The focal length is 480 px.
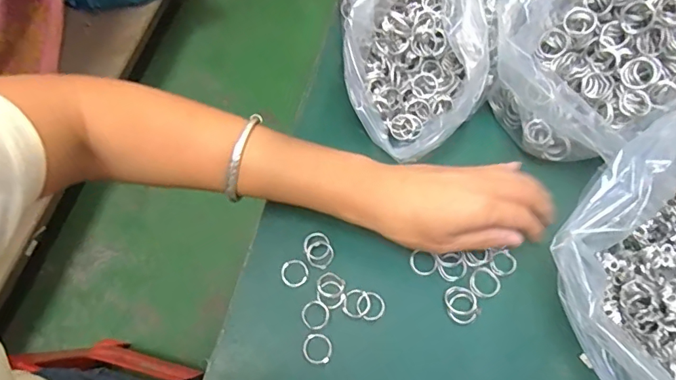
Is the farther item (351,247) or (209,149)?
(351,247)

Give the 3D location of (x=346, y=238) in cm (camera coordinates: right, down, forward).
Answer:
(0.7, 3.8, 37.4)

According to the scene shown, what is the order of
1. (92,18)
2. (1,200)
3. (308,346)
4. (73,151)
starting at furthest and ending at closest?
(92,18) > (308,346) > (73,151) > (1,200)

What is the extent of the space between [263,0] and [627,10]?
1127 millimetres

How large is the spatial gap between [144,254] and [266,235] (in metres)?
0.913

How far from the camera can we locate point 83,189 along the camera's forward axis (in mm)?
1089

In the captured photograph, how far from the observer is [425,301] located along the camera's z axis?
0.361 m

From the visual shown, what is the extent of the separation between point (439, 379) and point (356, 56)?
0.253 meters

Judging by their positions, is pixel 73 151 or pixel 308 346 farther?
pixel 308 346

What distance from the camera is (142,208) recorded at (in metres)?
1.150

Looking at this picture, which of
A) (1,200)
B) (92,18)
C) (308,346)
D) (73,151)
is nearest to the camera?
(1,200)

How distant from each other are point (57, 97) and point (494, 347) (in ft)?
1.099

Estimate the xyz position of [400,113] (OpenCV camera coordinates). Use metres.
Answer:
(0.051, -0.063, 0.389)

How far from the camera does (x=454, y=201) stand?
12.26 inches

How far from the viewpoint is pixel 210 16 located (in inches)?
52.96

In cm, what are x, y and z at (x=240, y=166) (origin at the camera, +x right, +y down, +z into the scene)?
(-6.5, -1.5, 31.6)

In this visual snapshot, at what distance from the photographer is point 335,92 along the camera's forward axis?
0.422 m

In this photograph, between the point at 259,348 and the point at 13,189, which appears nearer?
the point at 13,189

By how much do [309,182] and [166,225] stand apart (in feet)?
3.119

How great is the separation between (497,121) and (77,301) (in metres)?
1.008

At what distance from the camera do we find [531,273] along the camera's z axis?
0.370m

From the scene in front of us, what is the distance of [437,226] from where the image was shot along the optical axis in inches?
12.49

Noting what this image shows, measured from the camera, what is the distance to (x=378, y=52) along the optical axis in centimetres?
38.6
